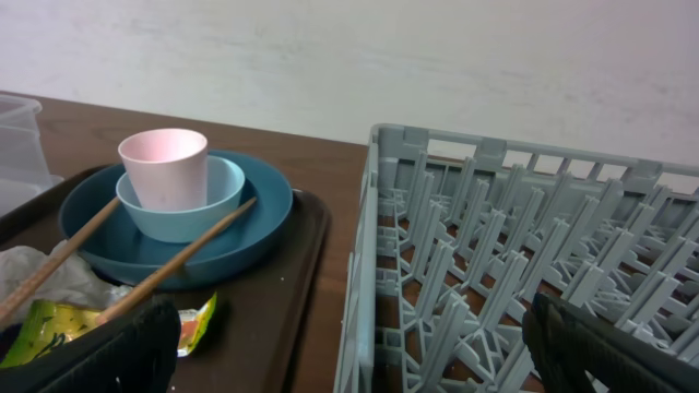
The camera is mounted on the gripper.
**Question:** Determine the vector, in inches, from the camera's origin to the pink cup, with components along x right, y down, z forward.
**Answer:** (-6.0, -1.0, 11.8)

